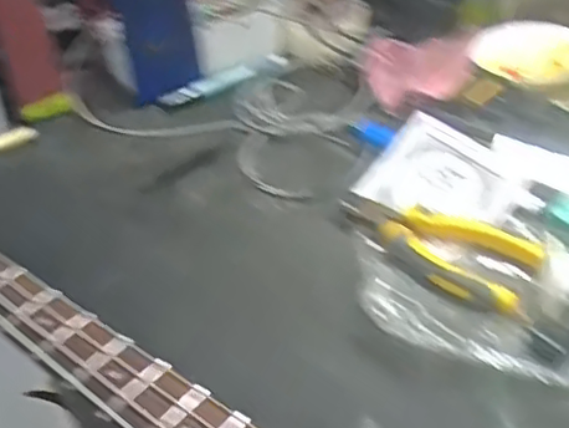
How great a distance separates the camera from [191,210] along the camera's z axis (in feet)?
2.083

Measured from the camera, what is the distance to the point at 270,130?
69.3 cm

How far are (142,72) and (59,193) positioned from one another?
0.157m

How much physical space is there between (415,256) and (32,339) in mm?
270

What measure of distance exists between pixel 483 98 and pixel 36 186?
1.337ft

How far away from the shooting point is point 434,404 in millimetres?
454

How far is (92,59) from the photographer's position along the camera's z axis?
2.574 feet

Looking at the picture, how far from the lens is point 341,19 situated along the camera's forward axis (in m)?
0.807

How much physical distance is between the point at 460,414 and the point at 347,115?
0.320 m

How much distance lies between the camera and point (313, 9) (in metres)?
0.821

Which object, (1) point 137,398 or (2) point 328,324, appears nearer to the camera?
(1) point 137,398

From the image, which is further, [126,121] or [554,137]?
[126,121]

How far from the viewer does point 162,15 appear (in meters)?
0.712

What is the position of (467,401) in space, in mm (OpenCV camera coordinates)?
(110, 113, 456)

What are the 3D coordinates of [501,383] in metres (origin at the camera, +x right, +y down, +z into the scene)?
(0.132, 0.104, 0.464)

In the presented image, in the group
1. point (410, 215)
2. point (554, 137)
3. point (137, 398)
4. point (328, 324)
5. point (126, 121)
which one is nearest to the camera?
point (137, 398)

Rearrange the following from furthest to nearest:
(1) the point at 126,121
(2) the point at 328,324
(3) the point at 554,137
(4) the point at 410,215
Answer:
(1) the point at 126,121 > (3) the point at 554,137 > (4) the point at 410,215 > (2) the point at 328,324

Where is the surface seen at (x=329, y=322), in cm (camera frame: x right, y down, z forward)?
(3.0, 7.3, 49.9)

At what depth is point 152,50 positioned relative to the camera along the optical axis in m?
0.732

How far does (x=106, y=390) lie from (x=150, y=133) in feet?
1.125

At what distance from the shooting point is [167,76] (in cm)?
74.9

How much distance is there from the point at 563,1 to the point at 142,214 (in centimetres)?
45.5

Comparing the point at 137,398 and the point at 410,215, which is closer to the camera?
the point at 137,398
